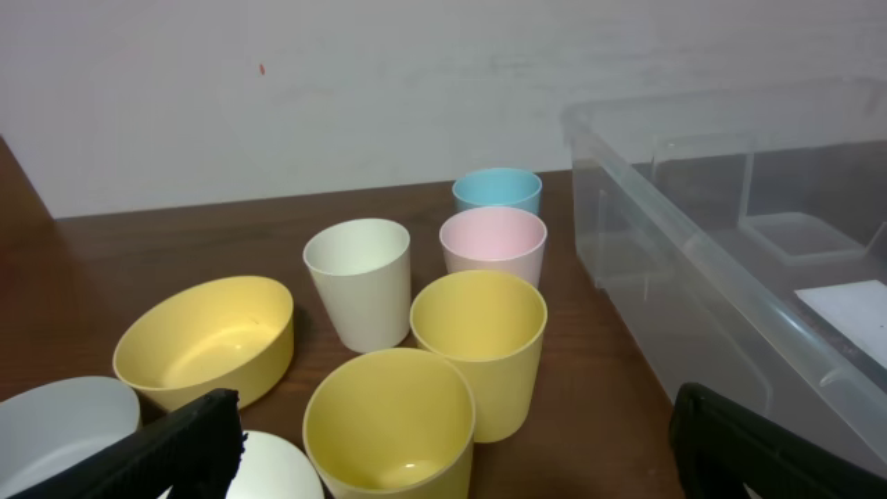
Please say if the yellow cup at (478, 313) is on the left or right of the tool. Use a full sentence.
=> Measured against the claw, the yellow cup at (478, 313) lies right.
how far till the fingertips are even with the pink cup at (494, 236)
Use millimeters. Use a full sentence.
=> Counting only the direction the gripper points, the pink cup at (494, 236) is ahead of the jaw tips by 254mm.
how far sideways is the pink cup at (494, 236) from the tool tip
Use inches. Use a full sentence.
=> The side offset from the fingertips to the pink cup at (494, 236) works out to 1.5in to the right.
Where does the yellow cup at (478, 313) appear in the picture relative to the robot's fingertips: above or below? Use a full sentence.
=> The yellow cup at (478, 313) appears above the robot's fingertips in the picture.
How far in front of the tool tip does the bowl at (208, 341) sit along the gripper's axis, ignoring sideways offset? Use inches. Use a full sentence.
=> Counting only the direction the gripper points, the bowl at (208, 341) is ahead of the jaw tips by 8.9in.
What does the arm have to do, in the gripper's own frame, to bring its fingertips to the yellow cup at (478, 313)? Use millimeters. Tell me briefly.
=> Shift 21mm to the right, 94mm down and 175mm forward.
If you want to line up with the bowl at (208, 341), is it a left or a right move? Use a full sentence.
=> To grasp the bowl at (208, 341), the jaws have to slide left.
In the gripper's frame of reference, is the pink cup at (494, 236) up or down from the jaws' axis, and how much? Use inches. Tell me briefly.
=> It's 2.9in down in the gripper's frame.
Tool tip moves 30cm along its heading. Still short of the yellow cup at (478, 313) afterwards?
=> no
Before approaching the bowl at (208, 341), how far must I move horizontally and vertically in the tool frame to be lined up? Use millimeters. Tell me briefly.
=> Go 196mm to the left and 157mm down.
